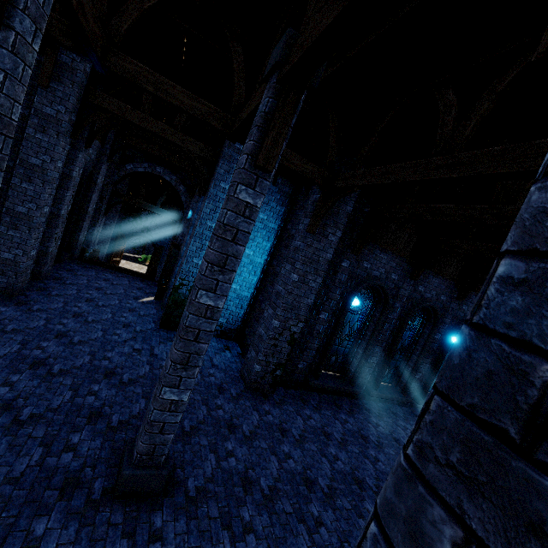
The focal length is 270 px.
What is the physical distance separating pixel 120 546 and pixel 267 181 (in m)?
5.46

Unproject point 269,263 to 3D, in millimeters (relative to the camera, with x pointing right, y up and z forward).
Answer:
(-198, 450, 11523)

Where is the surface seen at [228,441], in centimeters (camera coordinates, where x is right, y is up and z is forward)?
(-106, -386, 632)

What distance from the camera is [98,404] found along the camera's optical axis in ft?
19.3

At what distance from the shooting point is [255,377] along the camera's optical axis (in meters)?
8.66

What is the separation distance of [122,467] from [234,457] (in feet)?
7.95

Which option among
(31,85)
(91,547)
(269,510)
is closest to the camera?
(91,547)

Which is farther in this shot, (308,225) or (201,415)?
(308,225)

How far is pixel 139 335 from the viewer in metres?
9.44

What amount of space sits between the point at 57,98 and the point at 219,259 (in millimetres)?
8205

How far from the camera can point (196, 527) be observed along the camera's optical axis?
4.34 m

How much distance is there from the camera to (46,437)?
478 centimetres

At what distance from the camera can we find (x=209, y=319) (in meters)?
4.20

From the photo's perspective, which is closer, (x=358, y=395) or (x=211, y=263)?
(x=211, y=263)

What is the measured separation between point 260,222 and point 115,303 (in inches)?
265

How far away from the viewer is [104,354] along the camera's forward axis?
7.66 metres

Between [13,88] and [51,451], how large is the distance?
5.32 metres

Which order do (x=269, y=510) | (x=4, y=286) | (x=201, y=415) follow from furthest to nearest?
(x=4, y=286) → (x=201, y=415) → (x=269, y=510)

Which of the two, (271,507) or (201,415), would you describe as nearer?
(271,507)

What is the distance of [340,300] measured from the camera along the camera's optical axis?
31.8 feet

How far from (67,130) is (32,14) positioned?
22.3 ft

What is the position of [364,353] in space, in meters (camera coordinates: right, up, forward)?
(3.47, -3.04, 10.52)

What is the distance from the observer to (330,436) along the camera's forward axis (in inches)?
316
